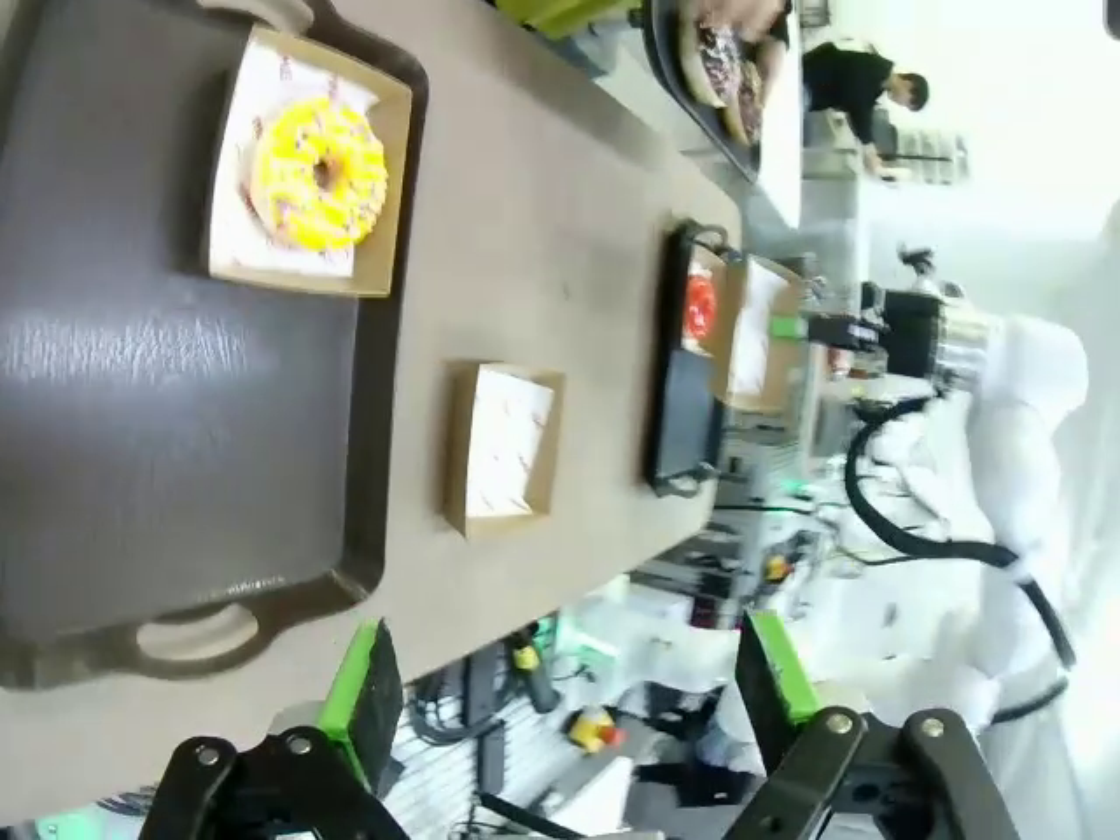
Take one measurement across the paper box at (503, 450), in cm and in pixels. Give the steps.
Physical span ~ 15.3 cm
Edge pixels: (496, 533), (511, 364)
Span in the image = sqrt((511 - 496)**2 + (533 - 364)**2) = 170 px
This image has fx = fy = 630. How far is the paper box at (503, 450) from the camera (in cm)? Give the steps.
Depth = focal length * physical span / span in the image = 630 * 15.3 / 170 = 56.7 cm
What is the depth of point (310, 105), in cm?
31.3
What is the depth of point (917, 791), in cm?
8.2
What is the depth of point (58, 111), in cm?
21.6
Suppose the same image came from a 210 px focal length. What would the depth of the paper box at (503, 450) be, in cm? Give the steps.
Depth = focal length * physical span / span in the image = 210 * 15.3 / 170 = 18.9 cm
